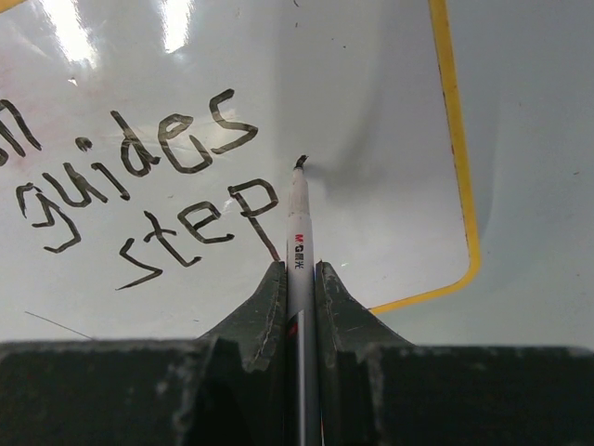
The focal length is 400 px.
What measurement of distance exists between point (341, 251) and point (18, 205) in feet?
0.50

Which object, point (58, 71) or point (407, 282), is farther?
point (407, 282)

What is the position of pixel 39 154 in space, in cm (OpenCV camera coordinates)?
(-10.7, -2.8, 16.7)

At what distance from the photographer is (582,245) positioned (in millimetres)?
235

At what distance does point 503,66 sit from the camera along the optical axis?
0.873 ft

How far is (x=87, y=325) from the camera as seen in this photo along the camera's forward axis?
0.772ft

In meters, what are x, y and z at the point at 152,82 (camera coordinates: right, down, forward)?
(-0.054, -0.053, 0.151)

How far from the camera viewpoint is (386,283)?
0.22 meters

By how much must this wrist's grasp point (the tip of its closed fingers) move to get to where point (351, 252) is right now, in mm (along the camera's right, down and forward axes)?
(26, -3, 57)

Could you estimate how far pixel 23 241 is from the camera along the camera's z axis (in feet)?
0.64

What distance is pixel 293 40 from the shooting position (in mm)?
143

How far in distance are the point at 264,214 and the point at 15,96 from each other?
0.355 feet

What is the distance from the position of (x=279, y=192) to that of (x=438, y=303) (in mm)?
134

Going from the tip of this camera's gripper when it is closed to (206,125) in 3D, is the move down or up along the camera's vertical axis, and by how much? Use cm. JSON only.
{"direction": "up", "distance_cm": 5.7}

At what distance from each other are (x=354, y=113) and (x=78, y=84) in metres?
0.11

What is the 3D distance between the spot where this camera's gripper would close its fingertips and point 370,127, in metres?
0.07

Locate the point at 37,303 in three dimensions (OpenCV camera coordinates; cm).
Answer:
(-14.3, 4.4, 22.2)

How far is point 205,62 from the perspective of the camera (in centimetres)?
14.7

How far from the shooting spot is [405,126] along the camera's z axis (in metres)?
0.16

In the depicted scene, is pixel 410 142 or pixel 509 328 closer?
pixel 410 142

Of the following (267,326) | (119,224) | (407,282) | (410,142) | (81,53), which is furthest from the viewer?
(407,282)

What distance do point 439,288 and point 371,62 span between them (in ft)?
0.44

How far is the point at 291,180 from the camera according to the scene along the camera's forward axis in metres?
0.18

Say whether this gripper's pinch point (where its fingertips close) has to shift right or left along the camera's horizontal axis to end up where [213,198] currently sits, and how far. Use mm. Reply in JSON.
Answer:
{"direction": "left", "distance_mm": 41}

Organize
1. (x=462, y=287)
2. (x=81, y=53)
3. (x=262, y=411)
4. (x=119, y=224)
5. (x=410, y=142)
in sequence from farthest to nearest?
(x=462, y=287) → (x=119, y=224) → (x=410, y=142) → (x=81, y=53) → (x=262, y=411)

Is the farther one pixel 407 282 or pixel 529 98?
pixel 529 98

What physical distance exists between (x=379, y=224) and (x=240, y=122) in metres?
0.08
